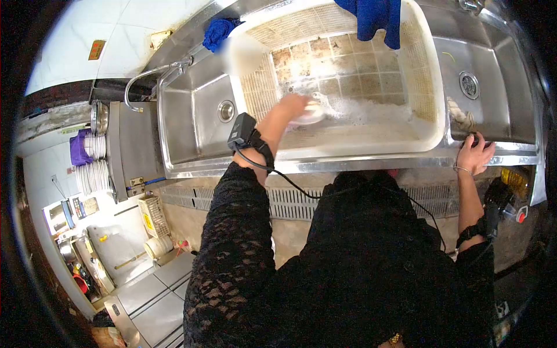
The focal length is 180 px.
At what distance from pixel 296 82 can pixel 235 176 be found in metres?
0.458

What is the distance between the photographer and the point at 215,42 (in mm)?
450

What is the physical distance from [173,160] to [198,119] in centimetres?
28.5

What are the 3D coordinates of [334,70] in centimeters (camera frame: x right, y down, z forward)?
(15.3, -33.8, 51.0)

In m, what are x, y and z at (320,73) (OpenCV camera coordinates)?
(0.108, -0.334, 0.530)

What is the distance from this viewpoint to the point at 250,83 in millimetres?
505

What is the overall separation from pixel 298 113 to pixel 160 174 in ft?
2.758

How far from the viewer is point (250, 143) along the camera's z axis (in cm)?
29.2

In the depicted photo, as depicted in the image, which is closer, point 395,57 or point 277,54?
point 395,57

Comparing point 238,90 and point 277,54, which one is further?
point 277,54

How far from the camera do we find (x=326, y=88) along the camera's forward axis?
1.758 ft

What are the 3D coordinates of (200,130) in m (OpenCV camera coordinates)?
(-0.510, -0.245, 0.938)

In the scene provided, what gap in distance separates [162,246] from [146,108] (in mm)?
3158

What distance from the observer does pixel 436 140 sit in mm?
316

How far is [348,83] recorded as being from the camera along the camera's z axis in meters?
0.507

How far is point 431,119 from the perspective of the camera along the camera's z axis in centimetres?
33.0

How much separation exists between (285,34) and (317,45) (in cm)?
11.9

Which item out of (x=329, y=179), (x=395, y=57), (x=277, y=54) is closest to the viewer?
(x=395, y=57)

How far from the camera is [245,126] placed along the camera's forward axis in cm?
29.0

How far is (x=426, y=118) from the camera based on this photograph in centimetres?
35.7

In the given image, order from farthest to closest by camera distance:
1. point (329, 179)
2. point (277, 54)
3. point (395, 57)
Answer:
point (329, 179)
point (277, 54)
point (395, 57)

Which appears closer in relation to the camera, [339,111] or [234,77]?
[234,77]

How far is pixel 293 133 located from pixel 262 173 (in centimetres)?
32.5
